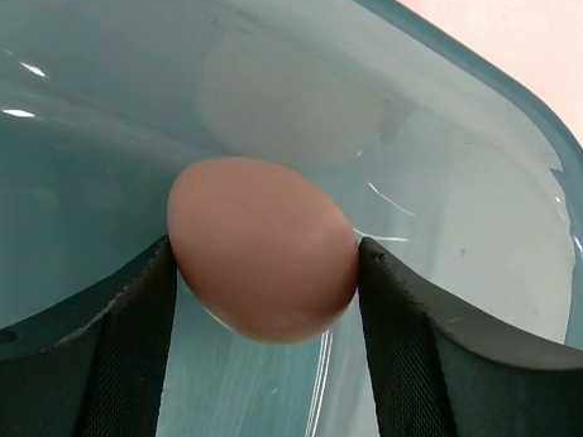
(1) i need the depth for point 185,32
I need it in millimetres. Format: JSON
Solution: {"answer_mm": 143}
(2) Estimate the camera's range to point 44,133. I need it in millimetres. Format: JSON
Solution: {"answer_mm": 127}
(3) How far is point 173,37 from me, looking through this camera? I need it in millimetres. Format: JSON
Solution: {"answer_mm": 142}
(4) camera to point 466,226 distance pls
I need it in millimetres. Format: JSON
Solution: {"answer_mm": 217}
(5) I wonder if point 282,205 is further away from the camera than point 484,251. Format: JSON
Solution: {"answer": false}
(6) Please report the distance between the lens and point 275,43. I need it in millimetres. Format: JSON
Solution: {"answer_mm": 160}
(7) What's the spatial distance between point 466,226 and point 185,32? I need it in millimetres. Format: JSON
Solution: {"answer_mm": 142}
